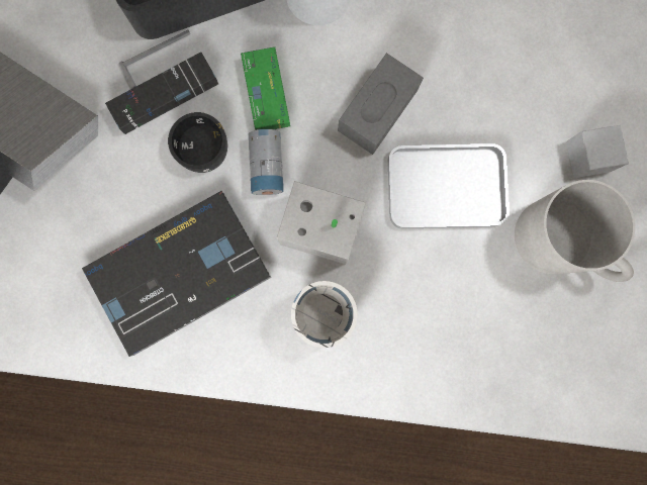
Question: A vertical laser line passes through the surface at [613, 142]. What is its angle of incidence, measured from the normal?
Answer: about 0 deg

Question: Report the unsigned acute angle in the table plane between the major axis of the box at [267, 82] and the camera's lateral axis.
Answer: about 79 deg

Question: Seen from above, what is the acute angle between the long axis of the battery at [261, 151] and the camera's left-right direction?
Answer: about 87 deg

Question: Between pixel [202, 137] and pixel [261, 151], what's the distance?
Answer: about 7.3 cm

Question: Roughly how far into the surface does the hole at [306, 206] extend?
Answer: about 1.1 cm

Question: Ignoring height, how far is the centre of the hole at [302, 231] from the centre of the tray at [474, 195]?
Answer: about 15.9 cm

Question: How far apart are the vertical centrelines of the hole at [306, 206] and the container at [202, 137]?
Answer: about 13.2 cm

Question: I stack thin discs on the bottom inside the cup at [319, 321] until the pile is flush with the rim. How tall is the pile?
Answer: about 6.5 cm

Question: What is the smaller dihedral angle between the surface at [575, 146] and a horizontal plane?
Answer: about 90 deg

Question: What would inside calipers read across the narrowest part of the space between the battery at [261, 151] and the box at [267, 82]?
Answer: about 0.5 cm

